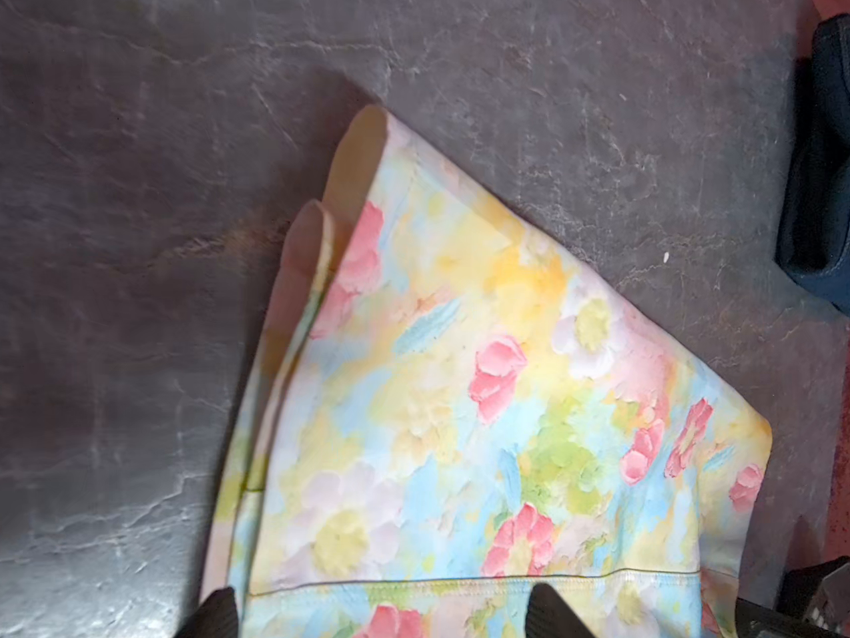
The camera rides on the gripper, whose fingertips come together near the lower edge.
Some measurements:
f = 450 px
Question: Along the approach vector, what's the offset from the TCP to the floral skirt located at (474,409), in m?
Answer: 0.089

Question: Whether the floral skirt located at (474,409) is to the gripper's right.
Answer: Yes

